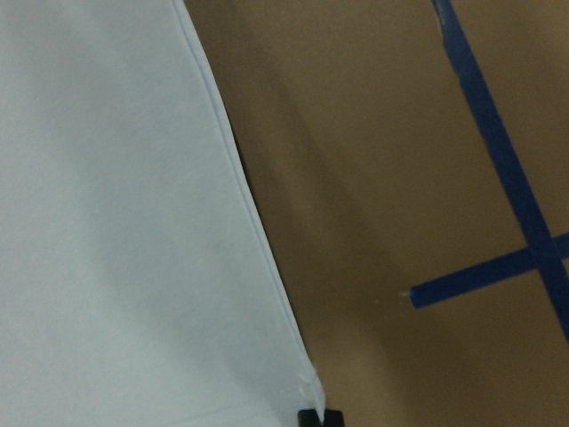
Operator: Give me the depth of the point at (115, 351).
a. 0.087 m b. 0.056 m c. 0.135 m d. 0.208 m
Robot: d.
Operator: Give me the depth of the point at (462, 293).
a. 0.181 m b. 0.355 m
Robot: a.
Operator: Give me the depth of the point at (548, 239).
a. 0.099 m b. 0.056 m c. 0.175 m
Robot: c.
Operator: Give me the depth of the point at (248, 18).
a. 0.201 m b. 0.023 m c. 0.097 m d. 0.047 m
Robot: a.
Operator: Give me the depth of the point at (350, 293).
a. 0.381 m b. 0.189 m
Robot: b.
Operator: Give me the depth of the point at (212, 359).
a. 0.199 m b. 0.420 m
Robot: a.
